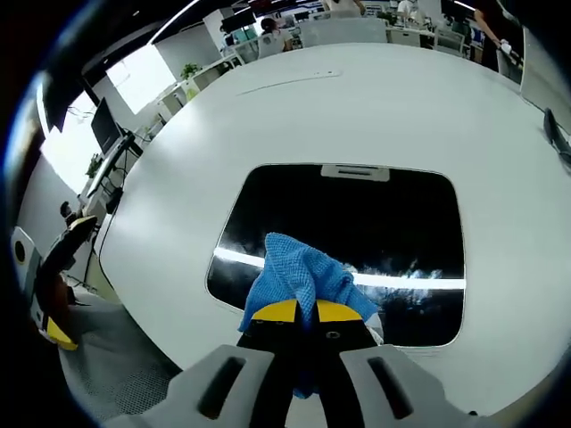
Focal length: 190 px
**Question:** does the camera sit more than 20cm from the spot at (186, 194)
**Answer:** yes

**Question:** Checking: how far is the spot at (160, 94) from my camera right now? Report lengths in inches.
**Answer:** 117.0

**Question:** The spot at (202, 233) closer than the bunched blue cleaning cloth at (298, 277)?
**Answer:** no

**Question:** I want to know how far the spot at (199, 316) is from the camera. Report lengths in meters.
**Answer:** 0.153

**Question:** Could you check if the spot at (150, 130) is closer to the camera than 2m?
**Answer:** no

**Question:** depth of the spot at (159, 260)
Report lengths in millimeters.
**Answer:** 208

